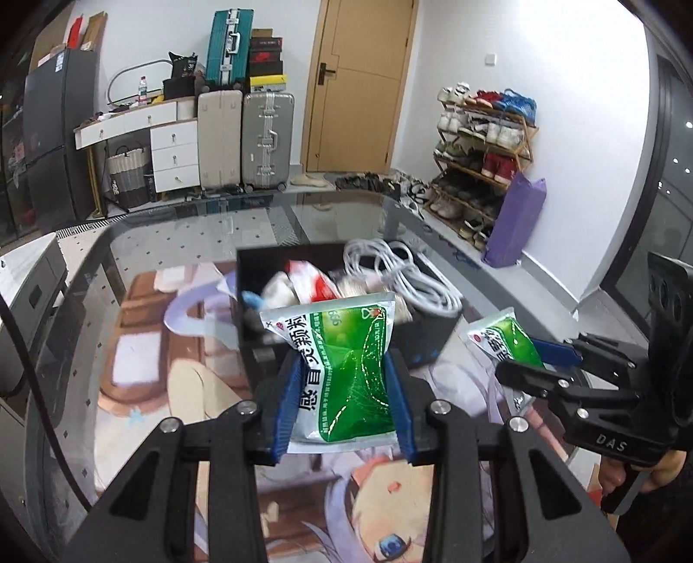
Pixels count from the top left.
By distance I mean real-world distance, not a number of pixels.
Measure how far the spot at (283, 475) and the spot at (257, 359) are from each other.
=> 8.8 cm
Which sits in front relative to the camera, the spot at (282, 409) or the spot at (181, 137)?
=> The spot at (282, 409)
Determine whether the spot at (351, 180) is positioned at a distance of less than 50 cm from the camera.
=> No
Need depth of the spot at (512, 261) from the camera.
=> 141.4 cm
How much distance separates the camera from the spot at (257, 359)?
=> 16.2 cm
